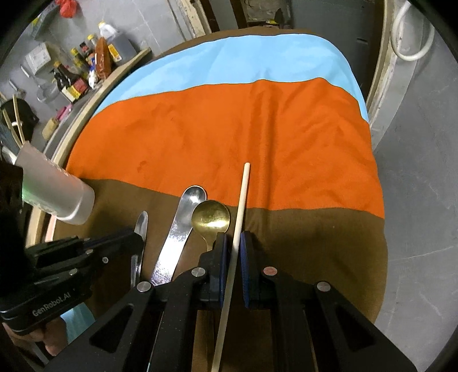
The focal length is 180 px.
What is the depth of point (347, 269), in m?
0.095
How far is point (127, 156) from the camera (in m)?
0.192
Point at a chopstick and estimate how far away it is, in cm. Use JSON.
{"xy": [231, 273], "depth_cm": 11.0}
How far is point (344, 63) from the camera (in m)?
0.174
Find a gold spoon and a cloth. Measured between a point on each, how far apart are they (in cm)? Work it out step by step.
Gold spoon: at (210, 219), depth: about 13.2 cm
Cloth: at (210, 107), depth: about 18.5 cm
Gap in the image plane: about 11.8 cm
Depth gap = 18.5 - 13.2 = 5.3 cm
Total distance = sqrt(gap in the image plane^2 + depth gap^2) = sqrt(11.8^2 + 5.3^2) = 12.9 cm
